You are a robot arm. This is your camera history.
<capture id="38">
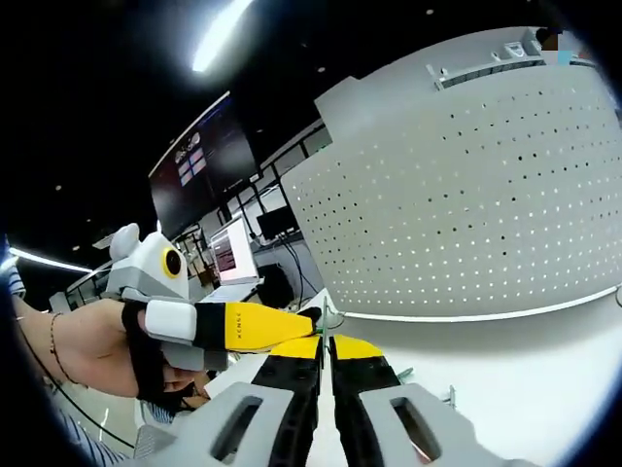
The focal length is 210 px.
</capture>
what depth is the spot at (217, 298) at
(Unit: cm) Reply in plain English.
Roughly 70.9 cm from the viewpoint.
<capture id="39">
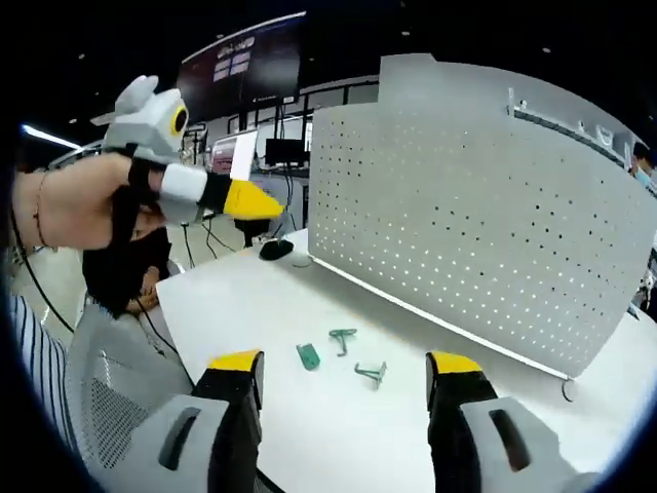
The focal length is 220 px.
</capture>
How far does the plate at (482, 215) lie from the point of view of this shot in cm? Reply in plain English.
About 26.4 cm.
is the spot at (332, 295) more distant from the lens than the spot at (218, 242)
nope
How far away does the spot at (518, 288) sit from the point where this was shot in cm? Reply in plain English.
The spot at (518, 288) sits about 24.8 cm away.
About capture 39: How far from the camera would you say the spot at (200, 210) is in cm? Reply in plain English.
It's about 13.7 cm away.
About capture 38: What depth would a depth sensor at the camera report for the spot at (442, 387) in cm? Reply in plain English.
Roughly 19.3 cm from the viewpoint.
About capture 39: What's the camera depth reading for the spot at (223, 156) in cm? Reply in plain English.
Estimated at 71.5 cm.
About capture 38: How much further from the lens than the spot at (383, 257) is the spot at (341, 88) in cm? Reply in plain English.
My estimate is 212.5 cm.
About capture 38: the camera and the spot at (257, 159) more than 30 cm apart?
yep
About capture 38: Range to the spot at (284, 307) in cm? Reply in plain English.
Somewhere near 246.5 cm.
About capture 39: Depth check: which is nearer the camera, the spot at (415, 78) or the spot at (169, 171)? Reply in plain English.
The spot at (169, 171) is nearer the lens.
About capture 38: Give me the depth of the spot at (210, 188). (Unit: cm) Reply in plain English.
The depth is 60.6 cm.
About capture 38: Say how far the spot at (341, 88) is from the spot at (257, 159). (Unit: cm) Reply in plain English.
Estimated: 284.8 cm.
